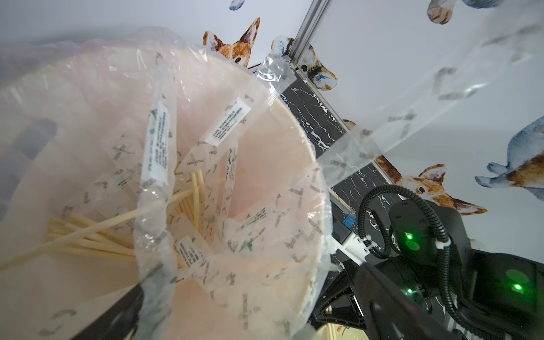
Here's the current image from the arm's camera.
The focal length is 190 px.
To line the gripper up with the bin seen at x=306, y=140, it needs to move 3.0 cm right.
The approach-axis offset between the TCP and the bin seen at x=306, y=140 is 7.2 cm.
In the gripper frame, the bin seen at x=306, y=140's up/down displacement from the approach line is 4.0 cm up.
